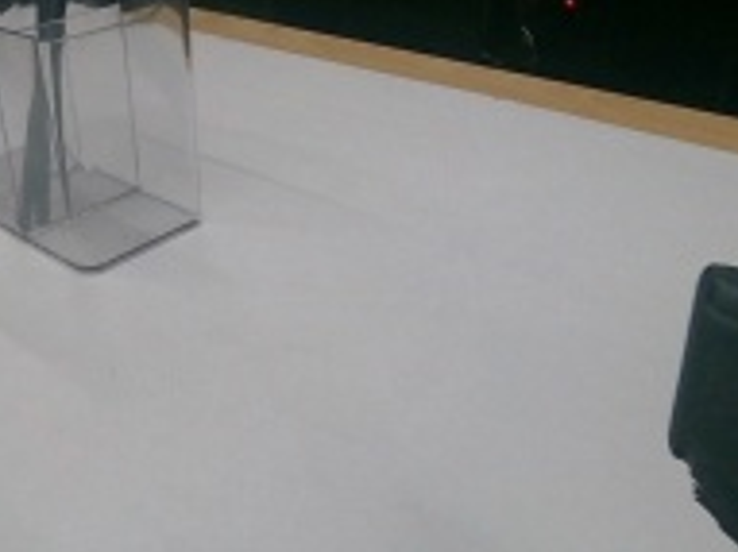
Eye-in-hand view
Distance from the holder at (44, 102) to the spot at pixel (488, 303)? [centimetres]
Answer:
16.0
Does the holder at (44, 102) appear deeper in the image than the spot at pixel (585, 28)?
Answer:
no
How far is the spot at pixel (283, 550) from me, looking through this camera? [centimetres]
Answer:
19.5
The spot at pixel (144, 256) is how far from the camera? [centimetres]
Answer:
30.4
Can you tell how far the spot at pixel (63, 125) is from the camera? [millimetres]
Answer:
259
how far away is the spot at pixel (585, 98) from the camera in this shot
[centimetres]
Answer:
51.7
